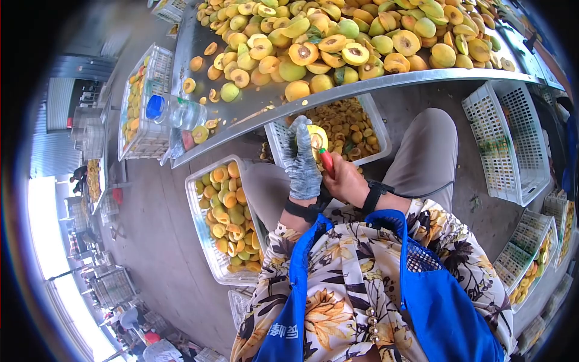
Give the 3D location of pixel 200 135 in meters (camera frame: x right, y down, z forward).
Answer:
(-0.322, -0.158, 0.479)

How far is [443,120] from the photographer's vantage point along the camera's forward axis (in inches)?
13.11

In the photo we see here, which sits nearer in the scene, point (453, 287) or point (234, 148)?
point (453, 287)

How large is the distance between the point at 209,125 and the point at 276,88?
233 mm

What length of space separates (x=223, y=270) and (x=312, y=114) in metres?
0.845

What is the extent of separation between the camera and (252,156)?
2.927ft

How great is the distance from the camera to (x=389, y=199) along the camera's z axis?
0.295m

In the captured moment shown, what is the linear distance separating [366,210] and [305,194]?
11.1 cm

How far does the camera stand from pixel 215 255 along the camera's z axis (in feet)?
2.518

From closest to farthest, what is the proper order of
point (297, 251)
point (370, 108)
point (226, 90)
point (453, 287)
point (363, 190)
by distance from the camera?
point (453, 287), point (297, 251), point (363, 190), point (226, 90), point (370, 108)

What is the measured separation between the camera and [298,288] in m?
0.189

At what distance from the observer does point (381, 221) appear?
0.308 m

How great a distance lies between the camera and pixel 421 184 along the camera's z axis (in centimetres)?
35.4

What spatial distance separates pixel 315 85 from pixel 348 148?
0.271 m

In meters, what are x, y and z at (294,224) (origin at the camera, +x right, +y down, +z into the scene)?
(-0.022, 0.068, 0.330)

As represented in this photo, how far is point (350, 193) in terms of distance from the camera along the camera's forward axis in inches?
12.42

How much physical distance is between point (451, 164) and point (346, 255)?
12.88 inches

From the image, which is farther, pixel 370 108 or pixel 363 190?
pixel 370 108

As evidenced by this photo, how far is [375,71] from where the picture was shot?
0.326 metres

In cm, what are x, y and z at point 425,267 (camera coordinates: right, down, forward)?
(16.0, 10.8, 19.4)

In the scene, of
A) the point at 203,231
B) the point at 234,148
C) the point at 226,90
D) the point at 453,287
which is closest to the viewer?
the point at 453,287

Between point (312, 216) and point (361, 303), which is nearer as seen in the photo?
point (361, 303)

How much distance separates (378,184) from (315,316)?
0.806 feet
